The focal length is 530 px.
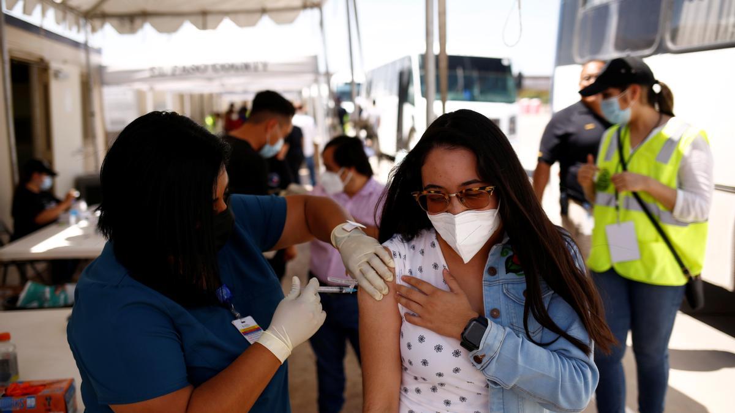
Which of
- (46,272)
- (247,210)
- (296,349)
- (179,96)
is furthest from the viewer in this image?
(179,96)

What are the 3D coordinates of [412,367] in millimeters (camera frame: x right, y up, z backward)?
(106, -378, -1248)

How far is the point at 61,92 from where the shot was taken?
27.7ft

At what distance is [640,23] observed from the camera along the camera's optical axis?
3943 mm

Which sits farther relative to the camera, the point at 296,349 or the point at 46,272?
the point at 46,272

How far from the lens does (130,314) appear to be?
1069mm

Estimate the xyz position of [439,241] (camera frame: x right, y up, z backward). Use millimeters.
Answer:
(186, -90, -1376)

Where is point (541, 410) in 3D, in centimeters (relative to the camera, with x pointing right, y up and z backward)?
(40, -47, -122)

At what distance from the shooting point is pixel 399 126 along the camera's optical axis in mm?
12883

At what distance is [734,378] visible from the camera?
314cm

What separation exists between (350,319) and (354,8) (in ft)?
14.7

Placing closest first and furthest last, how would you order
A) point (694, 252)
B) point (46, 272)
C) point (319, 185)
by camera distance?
point (694, 252)
point (319, 185)
point (46, 272)

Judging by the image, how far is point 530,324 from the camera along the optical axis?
121 cm

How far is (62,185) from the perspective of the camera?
842cm

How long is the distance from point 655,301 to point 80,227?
435 cm

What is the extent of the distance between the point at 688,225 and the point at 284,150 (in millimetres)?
4334

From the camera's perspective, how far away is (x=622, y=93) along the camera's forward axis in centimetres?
230

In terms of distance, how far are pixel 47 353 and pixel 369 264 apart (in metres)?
1.49

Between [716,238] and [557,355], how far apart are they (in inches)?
120

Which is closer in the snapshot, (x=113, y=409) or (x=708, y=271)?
(x=113, y=409)

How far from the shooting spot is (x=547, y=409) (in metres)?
1.20

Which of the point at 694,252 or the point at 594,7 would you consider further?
the point at 594,7

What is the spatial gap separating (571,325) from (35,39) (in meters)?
8.60
